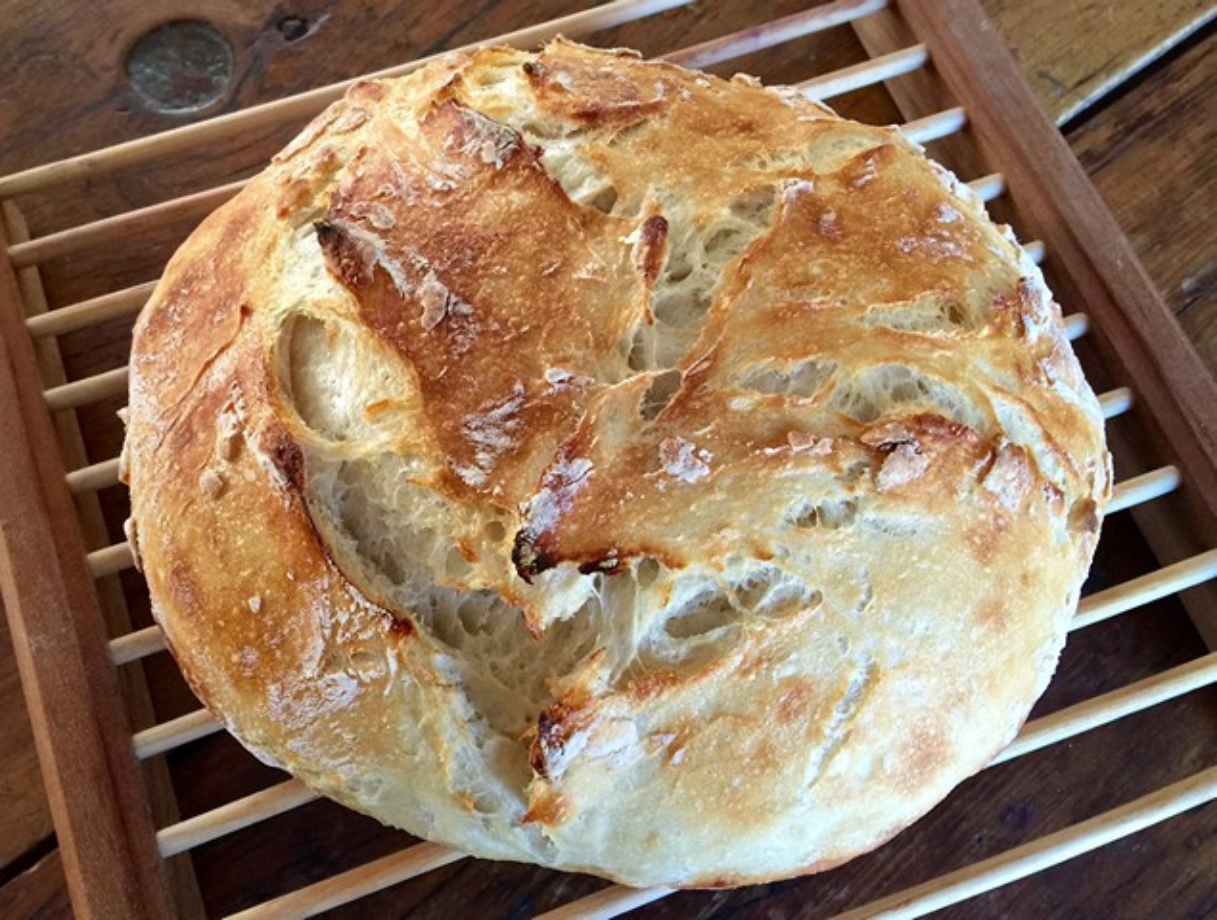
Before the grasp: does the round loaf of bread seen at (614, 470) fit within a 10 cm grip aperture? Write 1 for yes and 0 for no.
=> 0
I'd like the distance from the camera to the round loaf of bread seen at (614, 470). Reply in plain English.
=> Close to 43.5 cm.
